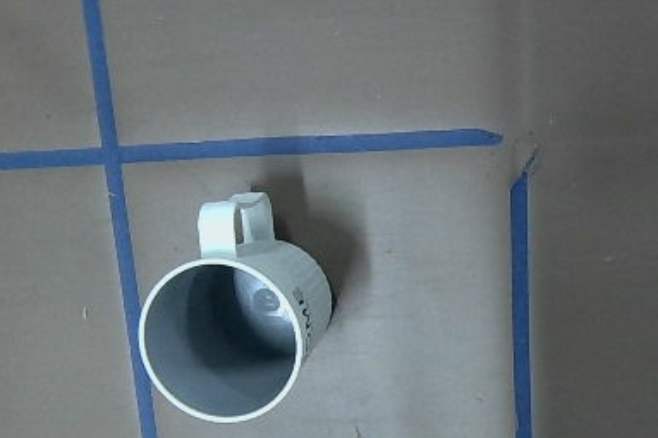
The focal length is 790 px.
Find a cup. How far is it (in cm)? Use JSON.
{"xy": [234, 323], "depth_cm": 49.5}
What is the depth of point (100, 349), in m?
0.502
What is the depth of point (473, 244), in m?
0.475
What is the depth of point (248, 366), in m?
0.477
